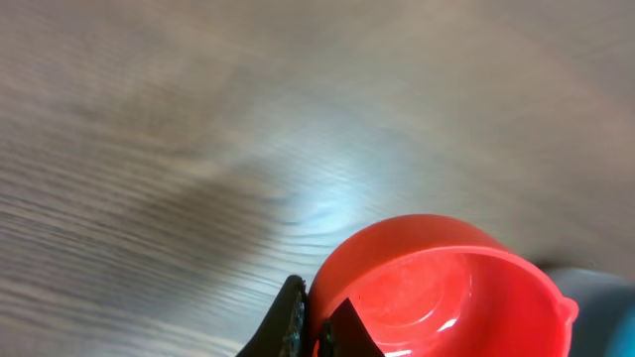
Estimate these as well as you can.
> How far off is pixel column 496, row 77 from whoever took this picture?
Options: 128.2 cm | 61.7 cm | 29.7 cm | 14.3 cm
29.7 cm
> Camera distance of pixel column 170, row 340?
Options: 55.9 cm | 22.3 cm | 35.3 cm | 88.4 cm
22.3 cm
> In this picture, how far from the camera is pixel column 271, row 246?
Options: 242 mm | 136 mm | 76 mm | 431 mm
242 mm
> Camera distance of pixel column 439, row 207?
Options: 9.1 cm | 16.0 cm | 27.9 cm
27.9 cm
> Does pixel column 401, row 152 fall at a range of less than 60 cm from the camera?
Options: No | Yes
Yes
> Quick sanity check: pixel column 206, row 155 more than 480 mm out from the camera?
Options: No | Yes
No
